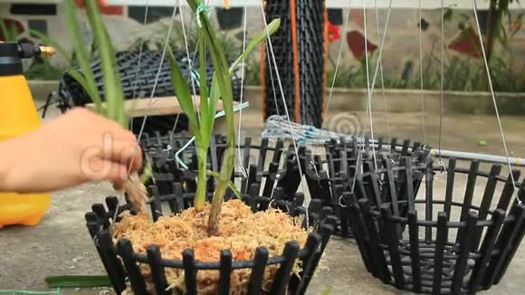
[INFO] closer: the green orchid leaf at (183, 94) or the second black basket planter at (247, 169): The green orchid leaf.
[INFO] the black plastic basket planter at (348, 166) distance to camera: 1.5m.
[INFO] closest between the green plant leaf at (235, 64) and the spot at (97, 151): The spot at (97, 151).
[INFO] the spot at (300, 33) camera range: 2.2m.
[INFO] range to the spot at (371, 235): 1.2m.
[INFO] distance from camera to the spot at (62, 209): 1.6m.
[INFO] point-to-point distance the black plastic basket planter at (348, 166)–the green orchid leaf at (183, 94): 0.5m.
